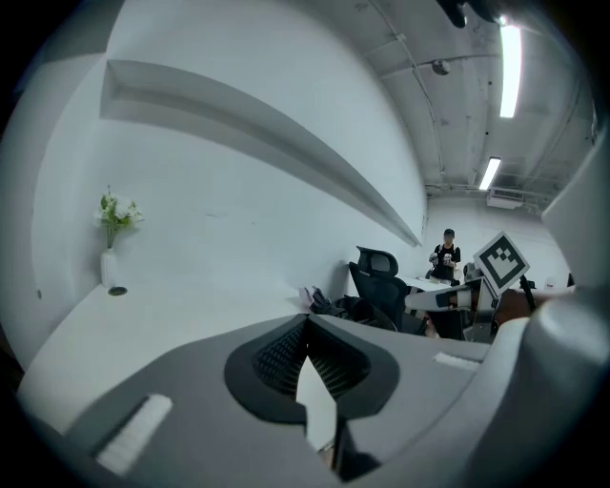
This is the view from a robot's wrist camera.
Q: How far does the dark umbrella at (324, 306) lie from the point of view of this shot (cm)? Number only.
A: 47
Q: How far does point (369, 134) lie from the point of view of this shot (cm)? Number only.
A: 85
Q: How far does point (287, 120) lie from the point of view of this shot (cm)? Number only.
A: 47
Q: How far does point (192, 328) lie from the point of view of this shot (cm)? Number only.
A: 27
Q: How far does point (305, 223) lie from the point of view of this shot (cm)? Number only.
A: 78
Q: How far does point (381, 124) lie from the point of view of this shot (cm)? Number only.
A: 100
